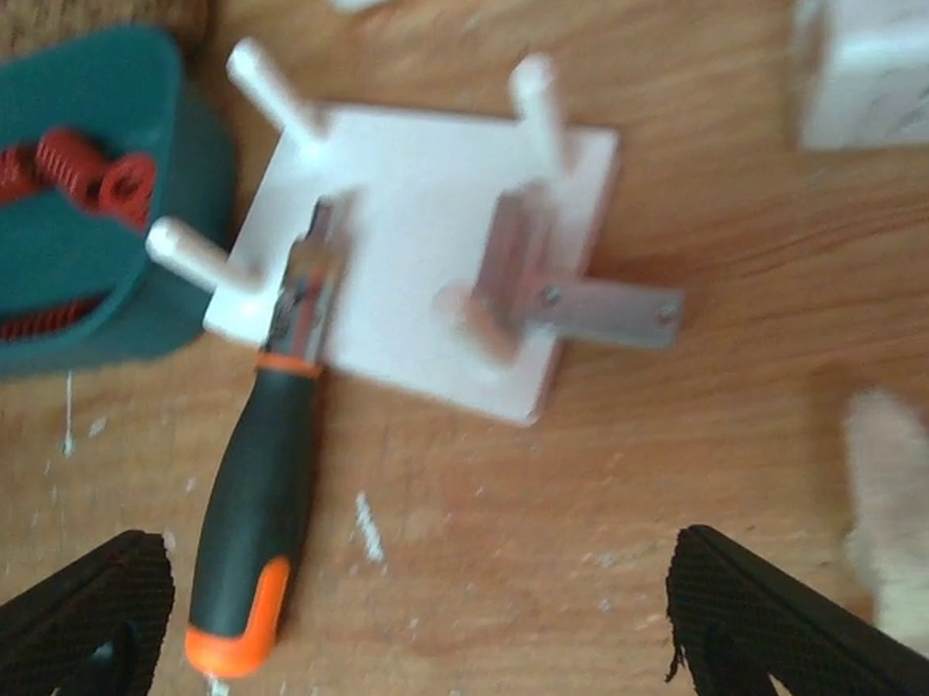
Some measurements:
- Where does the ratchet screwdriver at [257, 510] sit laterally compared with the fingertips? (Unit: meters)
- 0.061 meters left.
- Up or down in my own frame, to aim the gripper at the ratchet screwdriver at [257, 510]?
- Down.
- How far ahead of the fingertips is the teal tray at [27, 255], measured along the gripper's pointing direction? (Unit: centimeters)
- About 27.3 centimeters.
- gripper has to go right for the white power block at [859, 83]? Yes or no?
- Yes.
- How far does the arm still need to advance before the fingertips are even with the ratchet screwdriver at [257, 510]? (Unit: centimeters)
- About 10.5 centimeters.
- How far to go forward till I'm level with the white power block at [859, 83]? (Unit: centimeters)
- About 13.9 centimeters.
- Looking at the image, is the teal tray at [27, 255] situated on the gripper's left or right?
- Left.
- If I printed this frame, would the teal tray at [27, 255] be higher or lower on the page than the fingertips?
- Higher.
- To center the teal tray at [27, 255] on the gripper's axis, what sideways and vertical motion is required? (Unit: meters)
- 0.235 meters left, 0.044 meters down.
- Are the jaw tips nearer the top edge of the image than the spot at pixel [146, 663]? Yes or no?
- Yes.
